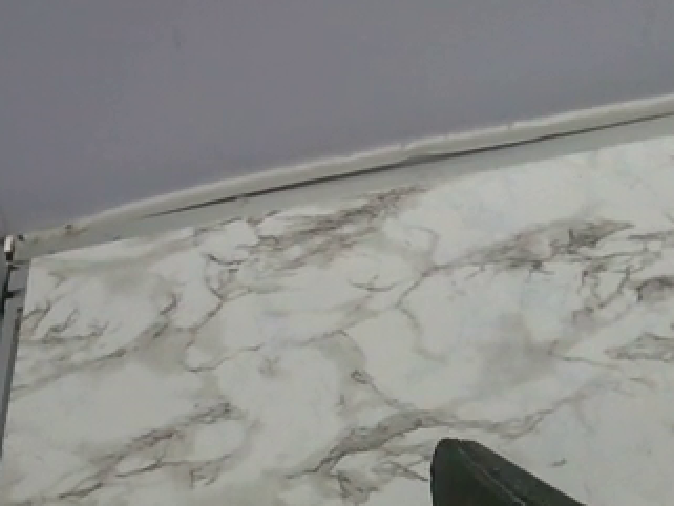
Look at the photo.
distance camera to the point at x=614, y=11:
58.6cm
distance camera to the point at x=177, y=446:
51.4cm
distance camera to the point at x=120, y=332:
58.1cm
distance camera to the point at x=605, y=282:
54.2cm
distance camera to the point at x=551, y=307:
53.7cm
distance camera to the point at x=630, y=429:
47.7cm
